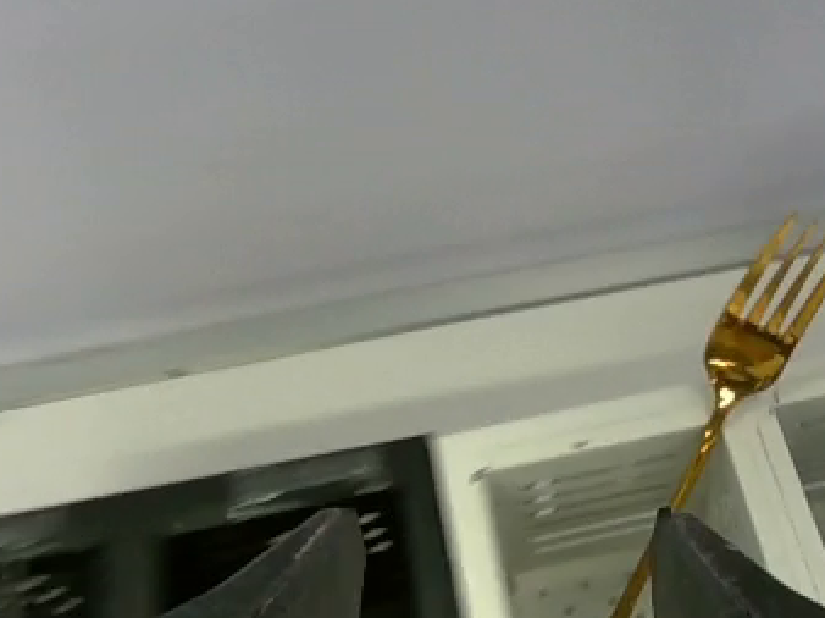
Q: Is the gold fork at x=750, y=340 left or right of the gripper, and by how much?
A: Something like 7.1 centimetres to the right.
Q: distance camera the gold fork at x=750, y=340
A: 27.9 centimetres.
